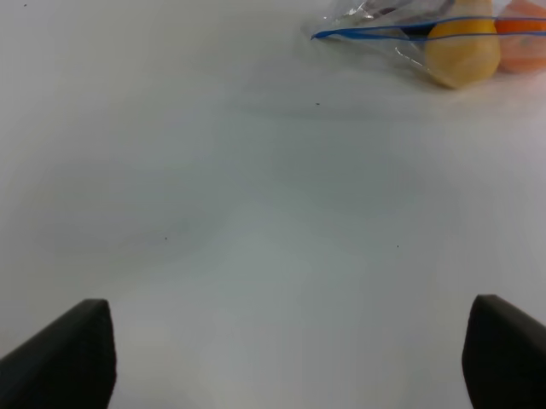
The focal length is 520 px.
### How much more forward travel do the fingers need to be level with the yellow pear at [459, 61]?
Only counting the approach direction, the yellow pear at [459, 61] is forward of the fingertip plane by 36.2 cm.

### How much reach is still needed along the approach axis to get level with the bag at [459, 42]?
In the gripper's forward direction, the gap from the tips to the bag at [459, 42] measures 35.7 cm.

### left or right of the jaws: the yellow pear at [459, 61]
To grasp the yellow pear at [459, 61], the jaws have to slide right.

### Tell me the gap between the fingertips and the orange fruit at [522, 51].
The orange fruit at [522, 51] lies roughly 42.0 cm from the fingertips.

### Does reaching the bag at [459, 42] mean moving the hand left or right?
Aligning the TCP with the bag at [459, 42] requires a shift to the right.

